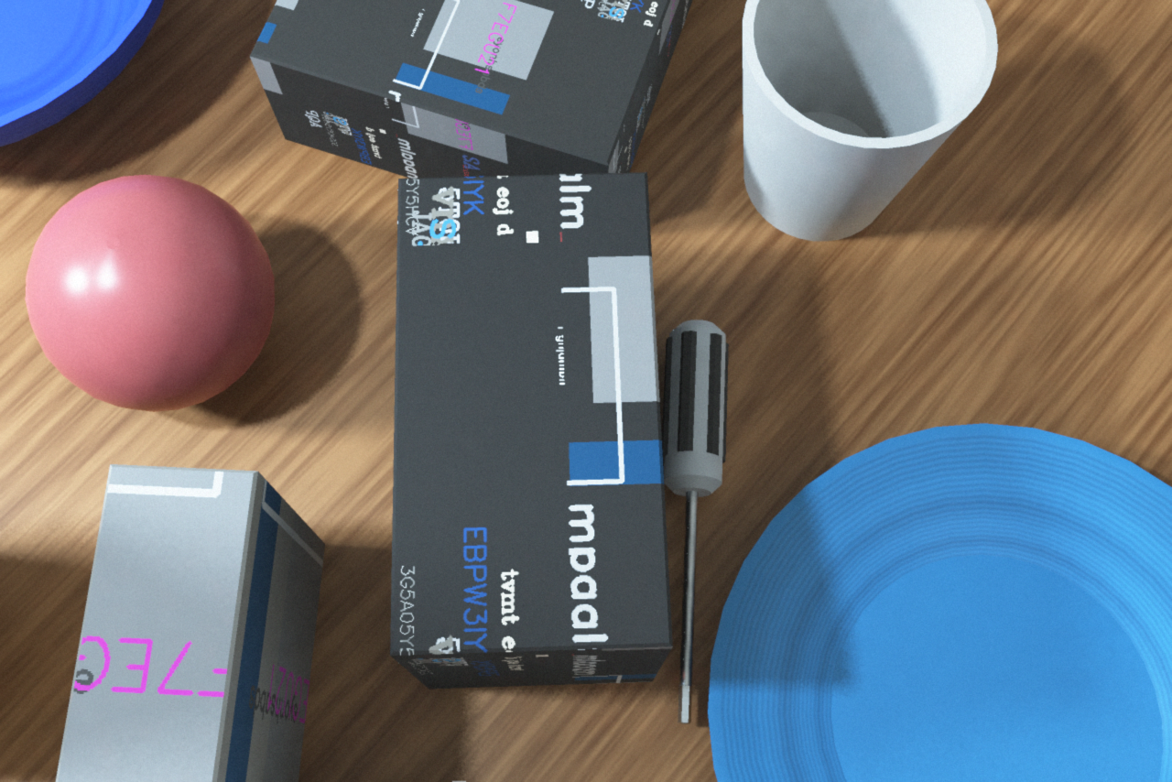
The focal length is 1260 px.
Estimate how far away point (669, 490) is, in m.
0.38
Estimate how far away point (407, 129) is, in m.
0.38
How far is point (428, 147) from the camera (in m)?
0.38
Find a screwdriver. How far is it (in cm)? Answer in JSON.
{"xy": [693, 452], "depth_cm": 36.1}
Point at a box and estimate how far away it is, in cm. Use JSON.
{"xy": [527, 434], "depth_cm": 29.7}
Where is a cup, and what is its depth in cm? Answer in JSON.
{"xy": [857, 93], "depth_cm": 40.0}
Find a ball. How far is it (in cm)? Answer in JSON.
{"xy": [150, 293], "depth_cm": 32.6}
